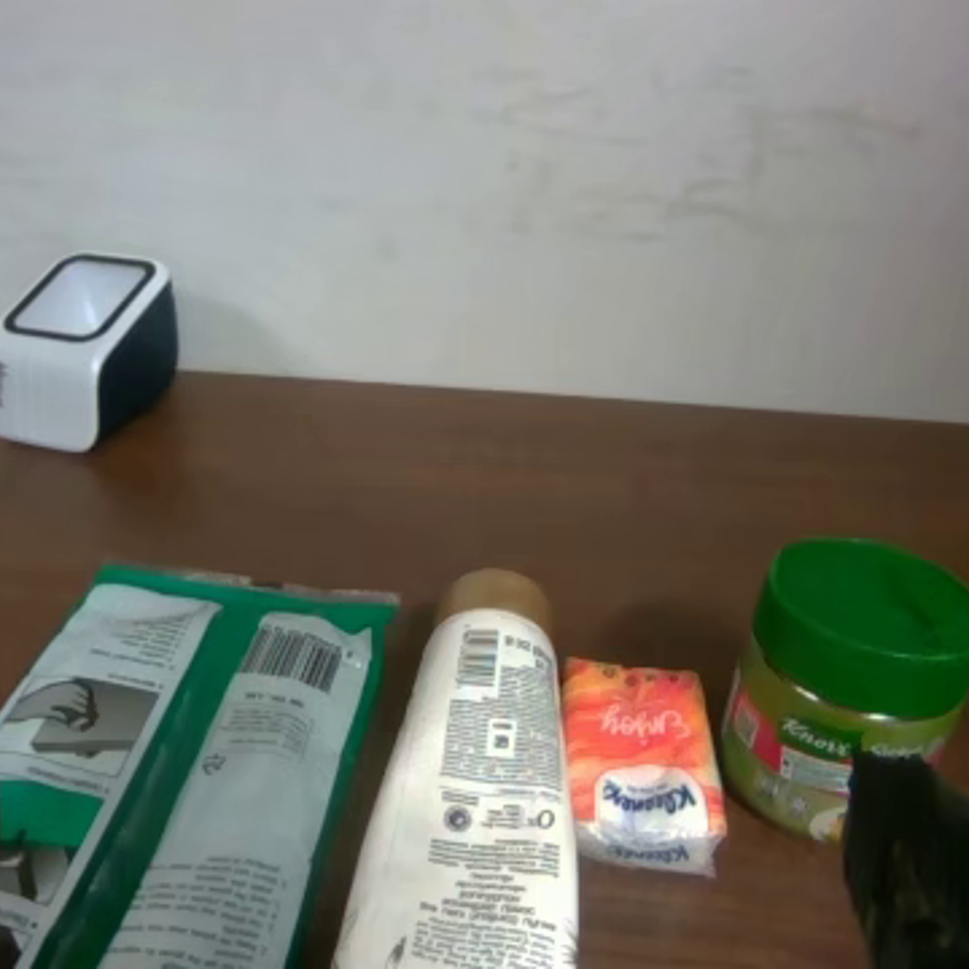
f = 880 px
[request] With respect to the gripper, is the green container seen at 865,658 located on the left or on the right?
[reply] Right
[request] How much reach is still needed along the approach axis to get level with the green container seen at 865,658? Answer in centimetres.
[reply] Approx. 14.1 centimetres
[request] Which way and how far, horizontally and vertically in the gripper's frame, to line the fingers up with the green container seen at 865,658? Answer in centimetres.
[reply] Right by 13.7 centimetres and down by 8.3 centimetres
